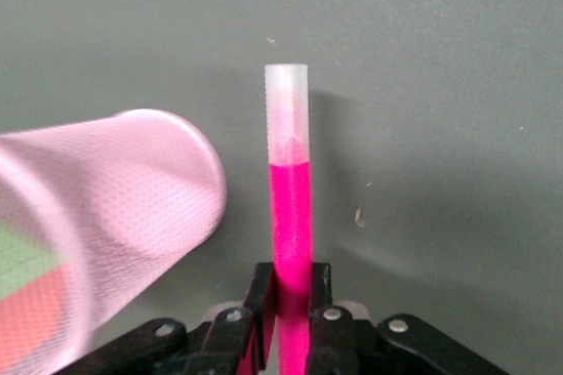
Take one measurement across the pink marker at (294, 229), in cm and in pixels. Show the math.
True span ≈ 1.5 cm
Edges: (272, 230), (311, 229)
Apparent span = √((311 − 272)² + (230 − 229)²) = 39 px
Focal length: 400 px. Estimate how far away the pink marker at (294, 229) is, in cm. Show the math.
Depth = focal length × true span / apparent span = 400 × 1.5 / 39 = 15.4 cm
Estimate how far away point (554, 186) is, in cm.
17.1
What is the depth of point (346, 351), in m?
0.094
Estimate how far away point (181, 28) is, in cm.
19.3
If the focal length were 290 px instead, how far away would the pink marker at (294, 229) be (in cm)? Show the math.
Depth = focal length × true span / apparent span = 290 × 1.5 / 39 = 11.2 cm
